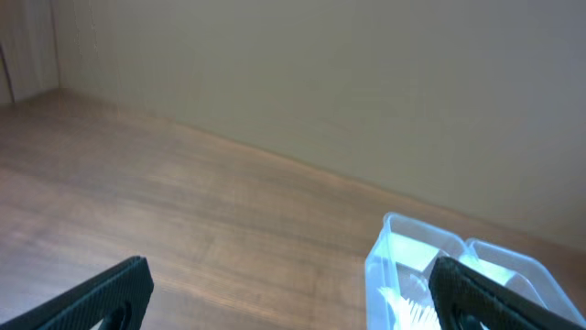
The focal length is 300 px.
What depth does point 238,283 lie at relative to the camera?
1.305 feet

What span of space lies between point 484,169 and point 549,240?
28.6 centimetres

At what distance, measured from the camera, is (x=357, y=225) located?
1.867 ft

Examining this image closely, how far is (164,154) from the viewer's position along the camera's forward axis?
1.887ft

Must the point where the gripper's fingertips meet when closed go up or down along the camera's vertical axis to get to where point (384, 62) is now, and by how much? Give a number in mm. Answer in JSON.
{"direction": "up", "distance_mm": 227}

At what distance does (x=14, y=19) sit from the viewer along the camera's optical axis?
20.97 inches

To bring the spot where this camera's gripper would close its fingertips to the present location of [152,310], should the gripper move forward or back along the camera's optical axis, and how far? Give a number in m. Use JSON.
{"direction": "forward", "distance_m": 0.243}

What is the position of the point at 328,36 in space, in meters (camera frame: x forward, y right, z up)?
(0.544, 0.064, 0.238)

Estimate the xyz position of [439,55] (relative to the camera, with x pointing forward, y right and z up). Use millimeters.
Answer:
(536, 265, 201)

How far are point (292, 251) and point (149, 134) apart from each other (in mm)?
386

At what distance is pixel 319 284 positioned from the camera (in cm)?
43.3

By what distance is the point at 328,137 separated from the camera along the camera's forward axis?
25.68 inches

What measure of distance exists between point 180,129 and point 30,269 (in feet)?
1.258

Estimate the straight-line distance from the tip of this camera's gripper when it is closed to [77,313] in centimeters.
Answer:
5.6

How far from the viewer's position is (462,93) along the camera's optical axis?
566mm

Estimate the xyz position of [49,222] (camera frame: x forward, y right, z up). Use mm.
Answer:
(392, -325, -75)

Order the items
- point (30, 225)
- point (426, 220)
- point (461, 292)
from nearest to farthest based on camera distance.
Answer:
point (461, 292), point (30, 225), point (426, 220)

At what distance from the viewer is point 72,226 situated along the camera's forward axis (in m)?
0.395

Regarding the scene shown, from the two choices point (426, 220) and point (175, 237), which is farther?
point (426, 220)

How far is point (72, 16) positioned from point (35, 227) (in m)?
0.444

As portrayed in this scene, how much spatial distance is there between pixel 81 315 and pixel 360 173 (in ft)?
2.161

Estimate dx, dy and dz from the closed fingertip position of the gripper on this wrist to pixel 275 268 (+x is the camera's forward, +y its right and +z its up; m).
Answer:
(0.339, -0.026, -0.116)

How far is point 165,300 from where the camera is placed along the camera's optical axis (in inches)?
13.87

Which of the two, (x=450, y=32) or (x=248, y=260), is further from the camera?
(x=450, y=32)

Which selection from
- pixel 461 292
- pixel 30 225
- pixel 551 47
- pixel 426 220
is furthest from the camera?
pixel 426 220

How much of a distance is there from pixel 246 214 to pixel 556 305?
474 mm

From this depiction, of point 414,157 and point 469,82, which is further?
point 414,157
